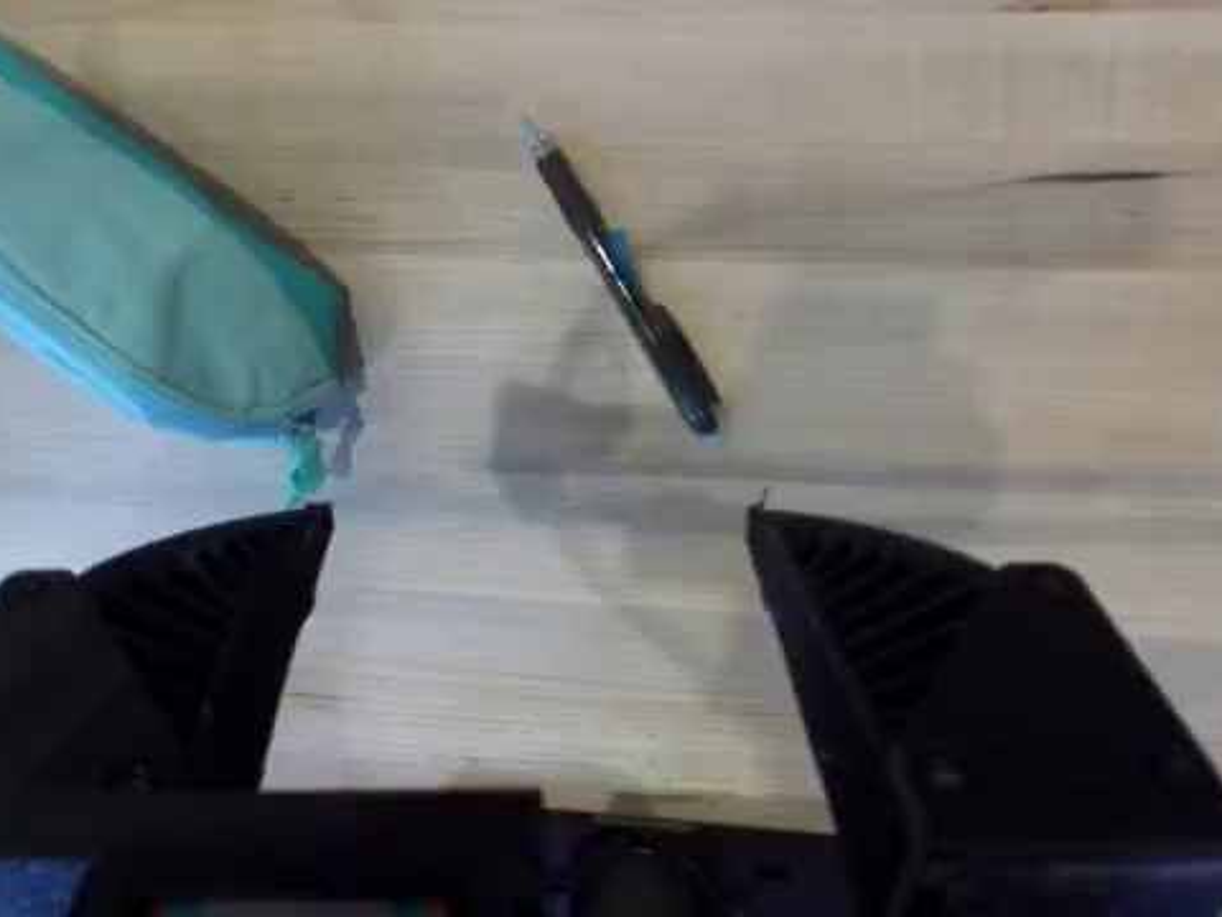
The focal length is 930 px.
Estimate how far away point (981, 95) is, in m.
0.350
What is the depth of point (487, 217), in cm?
38.0
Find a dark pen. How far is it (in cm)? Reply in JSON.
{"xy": [658, 332], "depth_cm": 37.1}
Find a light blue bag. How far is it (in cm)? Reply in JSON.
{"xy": [131, 281], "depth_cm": 31.7}
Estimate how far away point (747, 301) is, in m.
0.374
